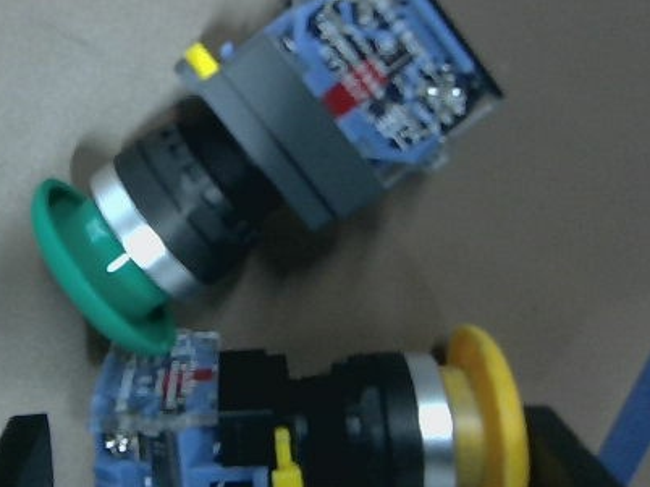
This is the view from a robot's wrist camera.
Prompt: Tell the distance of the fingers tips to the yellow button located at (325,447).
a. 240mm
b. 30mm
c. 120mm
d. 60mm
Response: b.

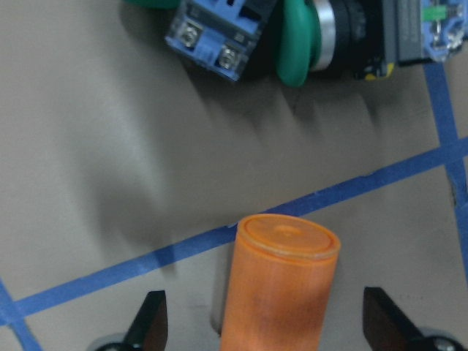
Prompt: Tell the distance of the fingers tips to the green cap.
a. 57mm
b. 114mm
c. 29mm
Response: b.

